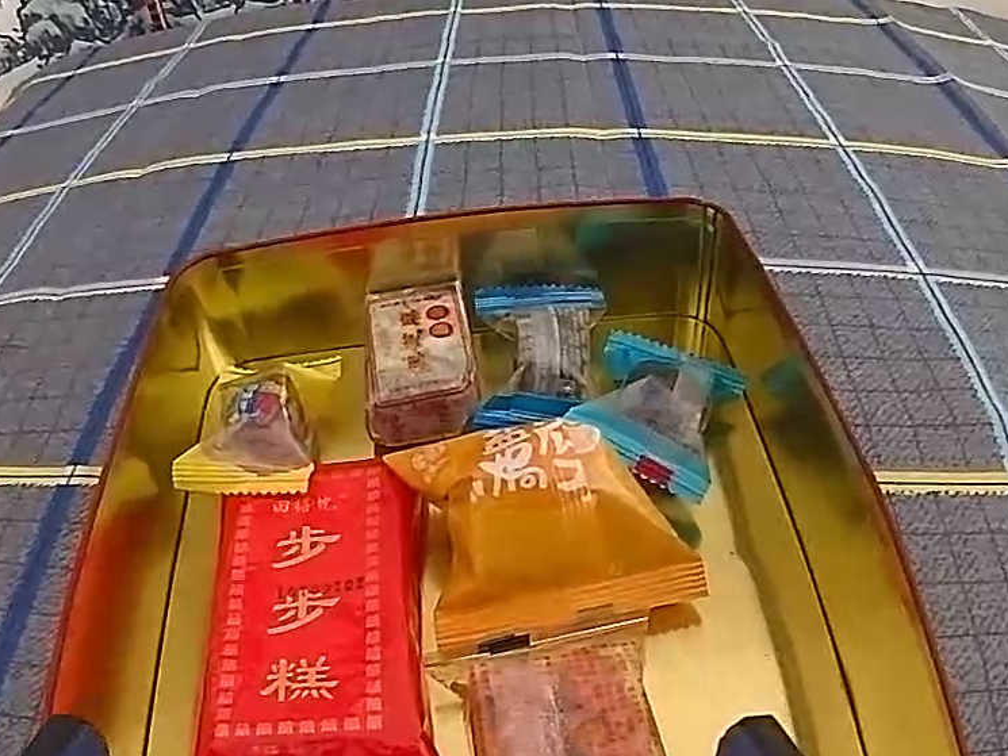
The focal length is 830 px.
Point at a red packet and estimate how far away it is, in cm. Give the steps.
Location: (317, 648)
Edge pixels: (204, 666), (418, 641)
Apparent span = √((418 − 204)² + (666 − 641)²) = 215 px
Physical span ≈ 5.3 cm
Depth = focal length × physical span ÷ apparent span = 830 × 5.3 ÷ 215 = 20.5 cm
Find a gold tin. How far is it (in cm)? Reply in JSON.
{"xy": [823, 445], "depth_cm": 18.6}
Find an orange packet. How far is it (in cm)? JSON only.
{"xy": [555, 526], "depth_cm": 19.6}
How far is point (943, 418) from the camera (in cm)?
23.1
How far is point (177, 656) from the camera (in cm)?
21.7
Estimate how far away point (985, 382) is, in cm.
23.9
